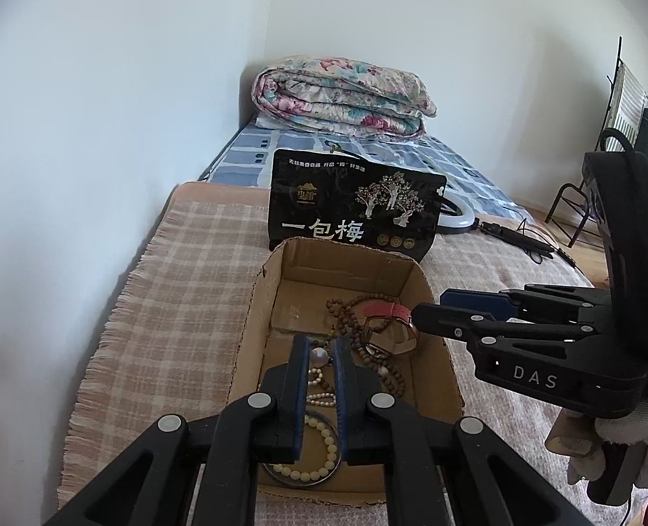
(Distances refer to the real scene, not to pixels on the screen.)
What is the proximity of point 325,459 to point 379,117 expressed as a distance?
117.2cm

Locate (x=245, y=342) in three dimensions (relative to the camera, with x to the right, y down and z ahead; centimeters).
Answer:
(-6.3, 6.3, 22.1)

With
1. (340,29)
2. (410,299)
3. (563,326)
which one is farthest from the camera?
(340,29)

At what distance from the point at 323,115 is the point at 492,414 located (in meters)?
1.084

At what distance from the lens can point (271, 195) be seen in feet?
1.181

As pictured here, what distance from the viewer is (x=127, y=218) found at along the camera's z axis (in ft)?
1.090

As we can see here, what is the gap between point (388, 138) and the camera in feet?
3.677

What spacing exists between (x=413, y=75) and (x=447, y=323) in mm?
1195

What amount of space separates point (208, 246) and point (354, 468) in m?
0.340

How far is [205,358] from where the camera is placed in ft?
0.847

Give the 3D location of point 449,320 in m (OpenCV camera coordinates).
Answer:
(0.072, 0.032, 0.154)

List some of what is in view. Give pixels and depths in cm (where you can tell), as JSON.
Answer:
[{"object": "pale pearl bead", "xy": [319, 356]}, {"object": "folded floral quilt", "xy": [342, 96], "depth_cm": 99.6}, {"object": "cream bead bracelet", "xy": [314, 466]}, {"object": "open cardboard box", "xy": [248, 322], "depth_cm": 23.1}, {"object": "black snack bag", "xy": [356, 209], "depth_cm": 38.5}, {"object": "red-strap watch", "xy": [384, 310]}]

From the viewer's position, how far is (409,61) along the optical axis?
127.4 cm

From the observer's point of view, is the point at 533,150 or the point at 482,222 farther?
the point at 533,150

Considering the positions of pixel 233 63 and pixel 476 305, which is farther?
pixel 233 63

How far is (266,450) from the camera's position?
6.4 centimetres

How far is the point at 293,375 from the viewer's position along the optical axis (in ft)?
0.304

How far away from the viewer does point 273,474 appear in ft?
0.587
